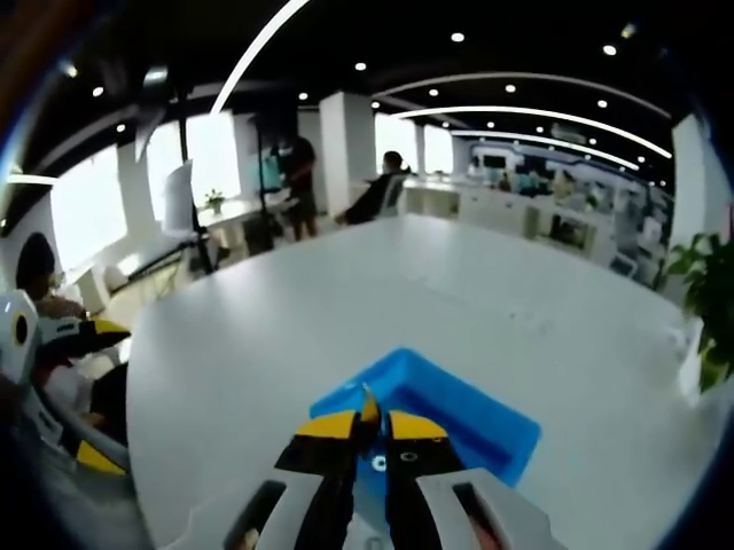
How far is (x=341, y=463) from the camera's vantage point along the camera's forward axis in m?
0.063

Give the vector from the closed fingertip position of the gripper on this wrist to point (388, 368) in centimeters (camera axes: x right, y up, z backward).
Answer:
(1.5, -1.8, -12.2)

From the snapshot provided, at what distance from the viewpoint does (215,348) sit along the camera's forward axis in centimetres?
33.0

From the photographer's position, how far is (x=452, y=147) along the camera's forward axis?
164.66 inches

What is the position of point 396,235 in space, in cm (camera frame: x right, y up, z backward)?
(8.7, 18.9, -78.3)

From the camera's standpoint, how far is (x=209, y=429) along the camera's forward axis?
8.06 inches

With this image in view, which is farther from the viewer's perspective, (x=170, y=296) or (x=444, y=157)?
(x=444, y=157)

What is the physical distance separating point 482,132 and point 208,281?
536.6 cm

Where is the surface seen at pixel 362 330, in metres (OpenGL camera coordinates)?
(-0.010, -0.057, -0.364)

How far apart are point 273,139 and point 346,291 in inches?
54.74

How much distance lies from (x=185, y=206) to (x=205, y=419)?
2.106 feet

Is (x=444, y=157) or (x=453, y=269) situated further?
(x=444, y=157)

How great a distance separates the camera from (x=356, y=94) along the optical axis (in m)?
2.552

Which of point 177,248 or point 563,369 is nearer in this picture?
point 563,369

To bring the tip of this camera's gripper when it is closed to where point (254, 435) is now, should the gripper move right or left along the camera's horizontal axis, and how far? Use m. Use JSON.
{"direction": "left", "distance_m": 0.129}

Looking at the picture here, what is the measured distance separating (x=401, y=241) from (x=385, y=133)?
3813 mm

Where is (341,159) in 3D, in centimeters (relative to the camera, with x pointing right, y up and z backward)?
(-39.9, 185.3, -301.0)

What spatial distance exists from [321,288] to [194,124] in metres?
3.423

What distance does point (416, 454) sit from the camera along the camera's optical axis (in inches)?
2.61

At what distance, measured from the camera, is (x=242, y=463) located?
176 mm

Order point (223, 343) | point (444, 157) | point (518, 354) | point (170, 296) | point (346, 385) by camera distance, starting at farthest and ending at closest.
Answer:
1. point (444, 157)
2. point (170, 296)
3. point (223, 343)
4. point (518, 354)
5. point (346, 385)

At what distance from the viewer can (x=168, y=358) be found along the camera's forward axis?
0.989 feet

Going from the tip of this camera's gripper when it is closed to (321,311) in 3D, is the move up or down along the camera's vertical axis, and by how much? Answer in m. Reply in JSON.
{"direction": "up", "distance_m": 0.030}

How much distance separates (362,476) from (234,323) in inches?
13.46

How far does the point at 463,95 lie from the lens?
9.526 feet

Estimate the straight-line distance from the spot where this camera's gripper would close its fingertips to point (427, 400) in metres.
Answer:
0.134

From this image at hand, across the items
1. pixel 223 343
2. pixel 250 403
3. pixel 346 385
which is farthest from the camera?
pixel 223 343
